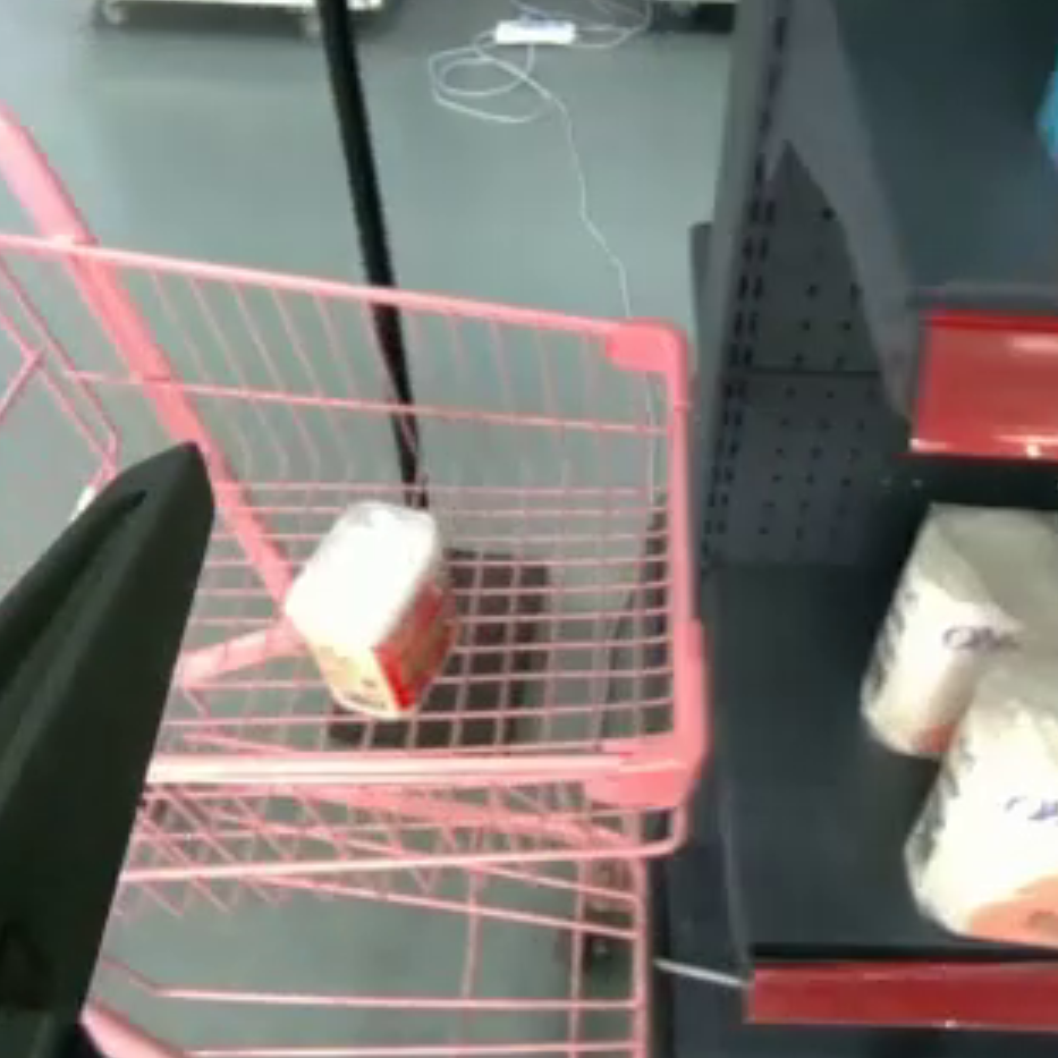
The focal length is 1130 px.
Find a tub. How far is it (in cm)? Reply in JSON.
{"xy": [369, 603], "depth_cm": 57.5}
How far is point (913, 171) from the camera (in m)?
0.354
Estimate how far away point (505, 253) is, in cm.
191.4
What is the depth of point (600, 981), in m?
1.014
